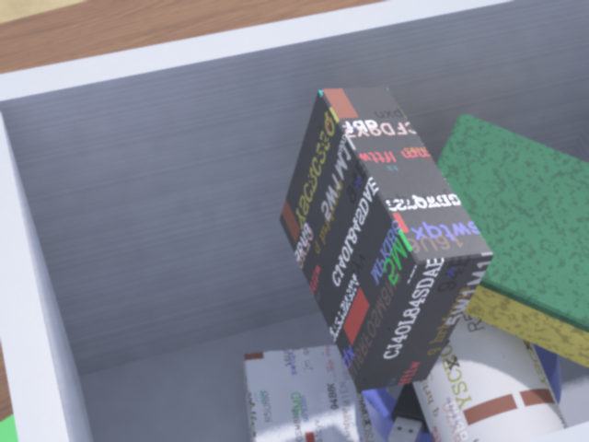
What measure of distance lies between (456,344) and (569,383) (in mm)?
176

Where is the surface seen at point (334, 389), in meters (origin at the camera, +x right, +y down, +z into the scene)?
(0.021, 0.087, 0.480)

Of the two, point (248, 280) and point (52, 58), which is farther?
point (52, 58)

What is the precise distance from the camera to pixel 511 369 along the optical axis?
37.0 cm

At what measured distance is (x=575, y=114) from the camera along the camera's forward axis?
46.4 centimetres

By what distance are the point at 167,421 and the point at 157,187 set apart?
0.154 m

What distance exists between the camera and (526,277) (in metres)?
0.352

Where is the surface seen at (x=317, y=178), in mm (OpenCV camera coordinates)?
(9, -16, 354)

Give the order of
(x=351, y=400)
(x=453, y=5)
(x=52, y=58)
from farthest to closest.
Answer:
(x=52, y=58)
(x=351, y=400)
(x=453, y=5)

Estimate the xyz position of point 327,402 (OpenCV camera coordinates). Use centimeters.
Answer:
(1.7, 9.3, 47.5)

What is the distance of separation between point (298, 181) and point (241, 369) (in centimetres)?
17.9

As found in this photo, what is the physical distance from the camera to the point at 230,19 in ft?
2.269

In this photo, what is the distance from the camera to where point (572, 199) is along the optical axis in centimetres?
37.3

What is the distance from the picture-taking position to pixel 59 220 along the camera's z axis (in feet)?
1.306

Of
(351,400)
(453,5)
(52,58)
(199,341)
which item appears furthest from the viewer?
(52,58)

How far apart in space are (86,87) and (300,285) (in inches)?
8.03

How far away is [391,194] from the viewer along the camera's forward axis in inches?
12.24

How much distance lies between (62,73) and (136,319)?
6.87 inches

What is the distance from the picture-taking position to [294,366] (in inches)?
19.15

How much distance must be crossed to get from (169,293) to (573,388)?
0.232 m

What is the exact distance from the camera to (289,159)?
0.417 metres

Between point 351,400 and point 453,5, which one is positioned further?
point 351,400
